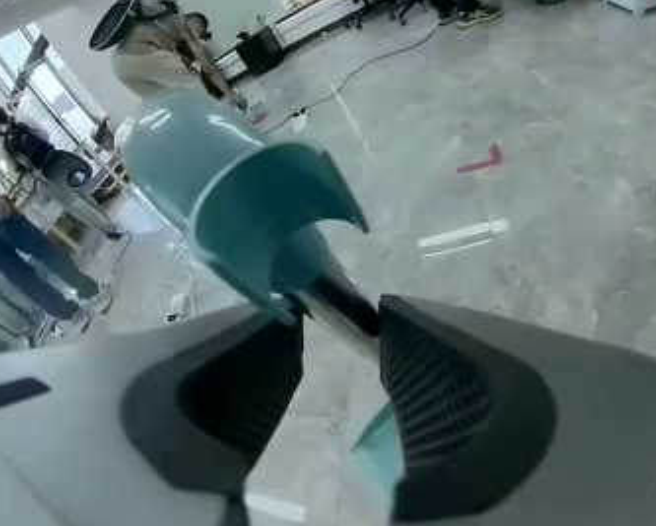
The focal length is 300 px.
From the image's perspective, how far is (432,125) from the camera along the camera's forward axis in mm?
1091

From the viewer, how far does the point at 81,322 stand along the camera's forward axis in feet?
5.75

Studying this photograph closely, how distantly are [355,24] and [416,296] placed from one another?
3325mm

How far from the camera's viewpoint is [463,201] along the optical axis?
2.769ft

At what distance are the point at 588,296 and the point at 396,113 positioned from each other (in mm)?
1101

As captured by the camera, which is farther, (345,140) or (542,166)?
(345,140)

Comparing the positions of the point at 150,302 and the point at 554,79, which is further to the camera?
the point at 150,302

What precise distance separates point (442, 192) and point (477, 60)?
0.90 m

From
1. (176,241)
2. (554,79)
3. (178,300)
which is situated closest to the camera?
(554,79)

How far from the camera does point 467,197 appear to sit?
2.765 feet

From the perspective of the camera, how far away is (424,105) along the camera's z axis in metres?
1.19

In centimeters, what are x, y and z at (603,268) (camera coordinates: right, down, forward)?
(61.3, 6.2, 54.8)

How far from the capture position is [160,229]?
1.92 metres

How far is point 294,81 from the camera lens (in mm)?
2390

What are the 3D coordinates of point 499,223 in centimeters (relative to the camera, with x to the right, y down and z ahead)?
(46.7, -8.4, 75.0)

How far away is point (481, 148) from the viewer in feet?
2.94

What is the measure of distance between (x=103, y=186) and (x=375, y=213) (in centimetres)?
407.2

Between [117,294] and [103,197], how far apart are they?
8.664 ft

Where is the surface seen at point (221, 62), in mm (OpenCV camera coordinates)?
(-1711, -2964, 3700)

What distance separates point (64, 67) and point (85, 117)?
3.643 feet

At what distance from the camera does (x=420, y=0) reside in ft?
6.72

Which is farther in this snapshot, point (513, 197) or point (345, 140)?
point (345, 140)

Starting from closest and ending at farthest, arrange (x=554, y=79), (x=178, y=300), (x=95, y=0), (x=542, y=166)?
(x=542, y=166), (x=554, y=79), (x=178, y=300), (x=95, y=0)
